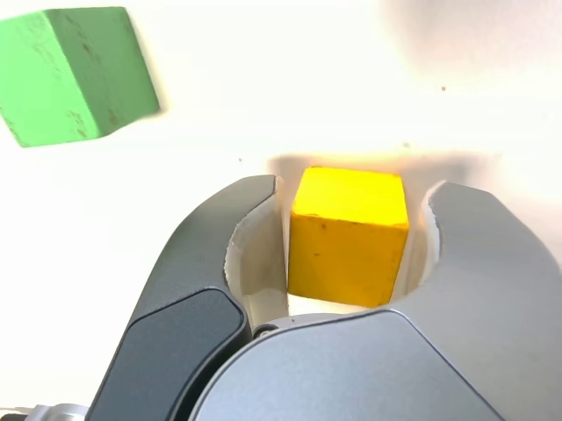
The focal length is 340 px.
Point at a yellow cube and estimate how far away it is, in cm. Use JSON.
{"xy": [348, 235], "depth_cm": 11.1}
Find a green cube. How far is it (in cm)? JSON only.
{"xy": [75, 73], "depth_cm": 10.9}
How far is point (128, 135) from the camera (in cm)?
16.2
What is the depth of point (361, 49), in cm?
12.2
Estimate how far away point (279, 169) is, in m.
0.155
